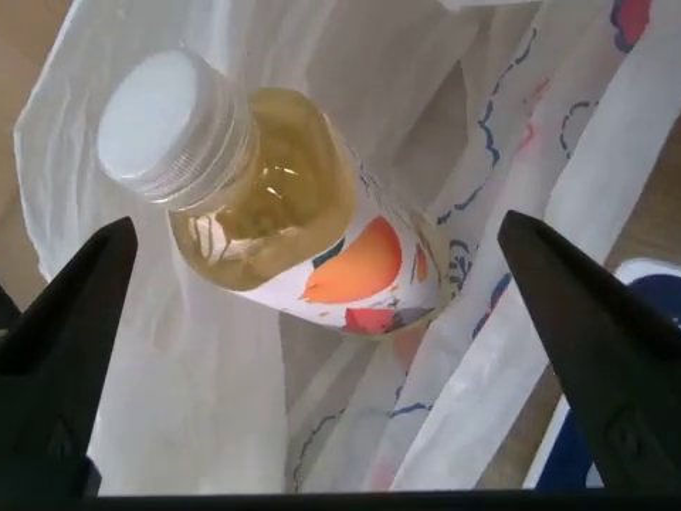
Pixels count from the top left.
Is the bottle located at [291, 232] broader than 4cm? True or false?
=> true
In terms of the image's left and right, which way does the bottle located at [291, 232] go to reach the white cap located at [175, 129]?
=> left
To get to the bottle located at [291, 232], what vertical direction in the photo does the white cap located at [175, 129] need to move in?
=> down
